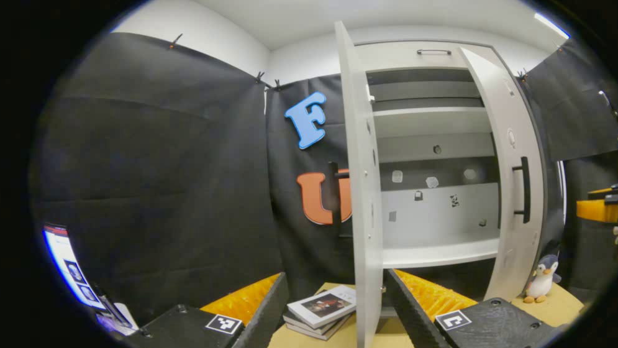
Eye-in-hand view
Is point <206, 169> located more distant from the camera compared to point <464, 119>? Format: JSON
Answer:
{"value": true}
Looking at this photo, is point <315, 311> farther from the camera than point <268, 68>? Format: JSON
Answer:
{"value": false}
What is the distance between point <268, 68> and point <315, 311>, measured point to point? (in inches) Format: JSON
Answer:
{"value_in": 80.5}
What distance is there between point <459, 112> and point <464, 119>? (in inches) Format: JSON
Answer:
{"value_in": 2.2}
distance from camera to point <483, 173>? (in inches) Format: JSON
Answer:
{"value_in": 20.1}
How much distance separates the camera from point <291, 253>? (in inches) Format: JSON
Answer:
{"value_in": 40.9}
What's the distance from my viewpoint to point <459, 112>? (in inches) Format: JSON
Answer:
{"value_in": 15.6}
